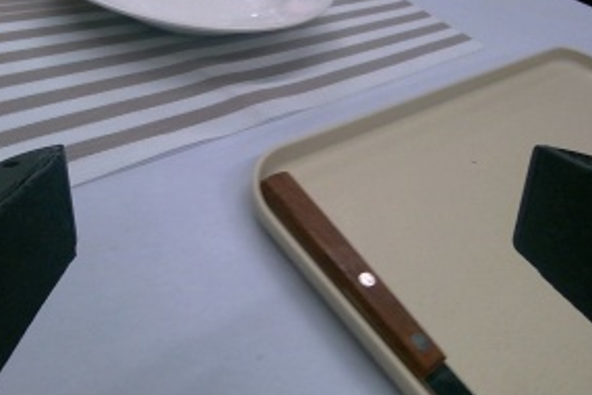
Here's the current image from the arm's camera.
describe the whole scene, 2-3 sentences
A beige tray with a raised rim sits on a pale table surface, holding a utensil with a riveted wooden handle whose far end runs out of frame. Behind it is a striped white and brownish-grey placemat with part of a white dish on it. Two dark gripper fingers show at the left and right edges.
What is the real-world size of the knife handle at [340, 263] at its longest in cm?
9.6
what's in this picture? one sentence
A wooden-handled utensil lies along the edge of a beige tray, with a striped mat and a white dish behind it and dark gripper fingers on both sides.
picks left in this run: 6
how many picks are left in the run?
6 picks
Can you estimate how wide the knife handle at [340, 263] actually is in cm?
1.5
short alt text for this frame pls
Wooden-handled utensil on a beige tray beside a striped placemat.
